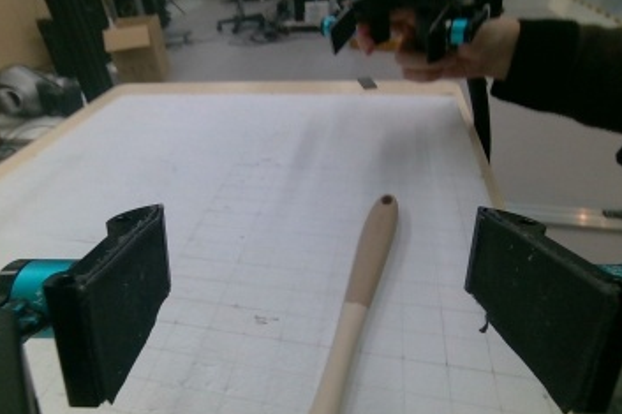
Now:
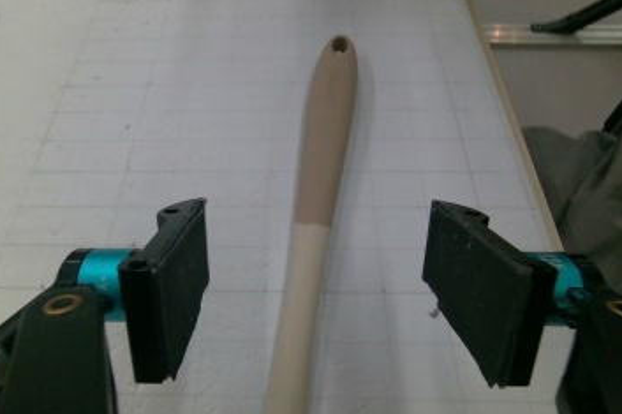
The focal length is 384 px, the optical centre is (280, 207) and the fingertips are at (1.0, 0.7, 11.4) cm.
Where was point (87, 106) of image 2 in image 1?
[218, 222]
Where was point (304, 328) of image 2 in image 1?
[343, 371]
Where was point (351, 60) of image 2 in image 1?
[394, 210]
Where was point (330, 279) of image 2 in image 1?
[365, 344]
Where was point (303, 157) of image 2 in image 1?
[354, 264]
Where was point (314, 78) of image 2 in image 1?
[368, 219]
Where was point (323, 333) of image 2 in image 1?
[357, 378]
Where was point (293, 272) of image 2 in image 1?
[339, 333]
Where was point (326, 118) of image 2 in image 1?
[372, 242]
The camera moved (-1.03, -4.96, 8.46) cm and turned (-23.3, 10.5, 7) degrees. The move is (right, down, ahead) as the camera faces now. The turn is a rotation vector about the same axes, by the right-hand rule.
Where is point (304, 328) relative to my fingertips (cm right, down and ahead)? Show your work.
Match in image 1: (343, 371)
Lens distortion: small
Without the rotation = (343, 371) rotated by (23.3, -10.5, -7) degrees = (278, 201)
Disparity in y = 201 - 328 = -127 px
Pixels from centre = 201 - 207 = -6 px
Depth = (focal length * move down - pixels from centre * move ahead) / disparity = (384 * (-4.96) - (-6) * 8.46) / (-127) = (-1904.64 - (-50.76)) / (-127) = -1853.88 / (-127) = 14.6 cm
Right of the camera = (x - centre x) * depth / focal length = (304 - 280) * 14.6 / 384 = 0.9 cm
Down from the camera = (y - centre y) * depth / focal length = (328 - 207) * 14.6 / 384 = 4.6 cm
Offset = (right, down, depth) - fingertips = (0.9, 4.6, 14.6) - (1.0, 0.7, 11.4) = (-0.1, 3.9, 3.2) cm
Between the fingers? no
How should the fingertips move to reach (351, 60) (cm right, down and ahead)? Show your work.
Match in image 1: (394, 210)
Lens distortion: small
Without the rotation = (394, 210) rotated by (23.3, -10.5, -7) degrees = (316, 37)
Disparity in x = 316 - 351 = -35 px
Pixels from centre = 316 - 280 = 36 px
Depth = (focal length * move right - pixels from centre * move ahead) / disparity = (384 * (-1.03) - 36 * 8.46) / (-35) = (-395.52 - 304.56) / (-35) = -700.08 / (-35) = 20.0 cm
Right of the camera = (x - centre x) * depth / focal length = (351 - 280) * 20.0 / 384 = 3.7 cm
Down from the camera = (y - centre y) * depth / focal length = (60 - 207) * 20.0 / 384 = -7.7 cm
Offset = (right, down, depth) - fingertips = (3.7, -7.7, 20.0) - (1.0, 0.7, 11.4) = (2.7, -8.4, 8.6) cm
Between the fingers? no
